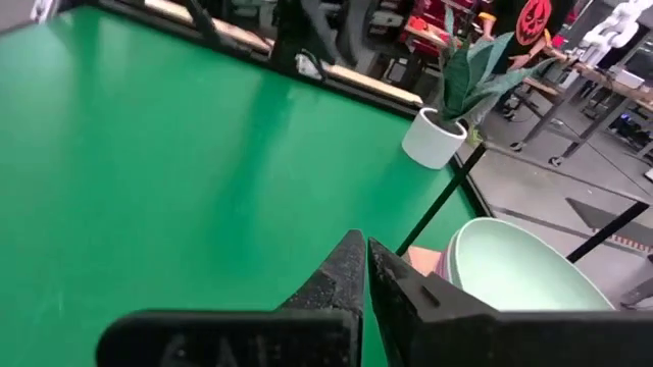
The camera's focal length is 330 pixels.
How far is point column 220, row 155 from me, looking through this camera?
406 mm
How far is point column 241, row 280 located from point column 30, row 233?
166 mm
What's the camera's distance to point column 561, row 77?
3112 mm
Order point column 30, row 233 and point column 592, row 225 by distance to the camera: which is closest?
Point column 30, row 233
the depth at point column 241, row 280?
295 mm
